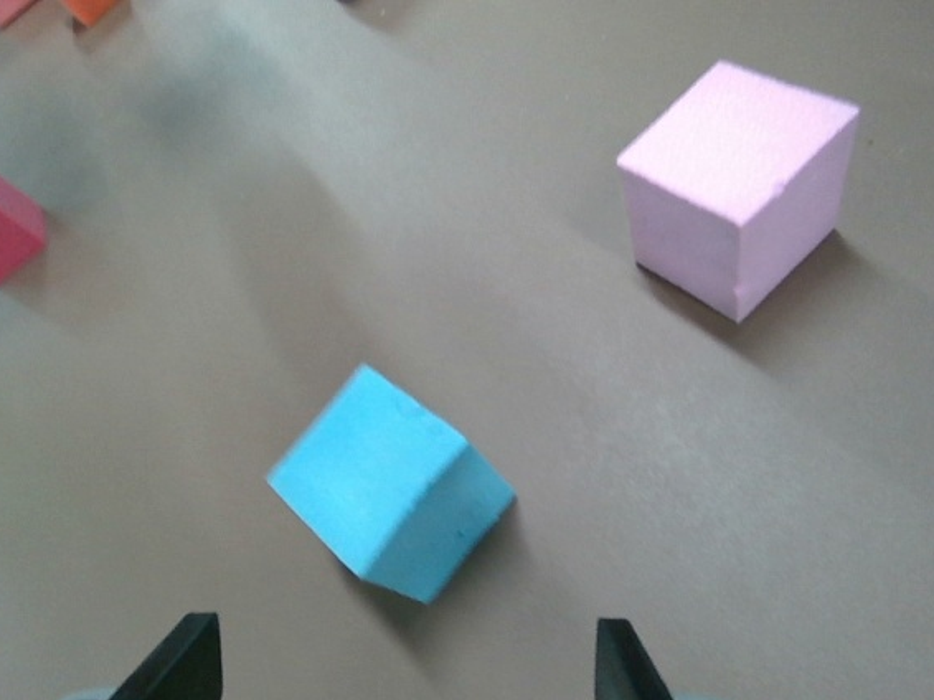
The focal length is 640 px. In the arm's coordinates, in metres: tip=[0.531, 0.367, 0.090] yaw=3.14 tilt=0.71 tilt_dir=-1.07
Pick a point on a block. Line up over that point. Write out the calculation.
Block: pixel (733, 180)
Spot straight below the gripper: (524, 664)
Error right in the image ≈ 0.107 m
Error up in the image ≈ 0.149 m
Image right, in the arm's axes = (cos(yaw), sin(yaw)) = (cos(3.14), sin(3.14)) = (-1.000, 0.002)
Image up, in the arm's axes = (-sin(yaw), cos(yaw)) = (-0.002, -1.000)
Move = error right × image right + error up × image up = 0.107 × (-1.000, 0.002) + 0.149 × (-0.002, -1.000) = (-0.107, -0.149) m
New position = tip + move = (0.531, 0.367) + (-0.107, -0.149) = (0.424, 0.218) m
Distance to move = √((-0.107)² + (-0.149)²) = 0.183 m
Lined up already (within 0.02 m)? 0.183 ≥ 0.02, so no
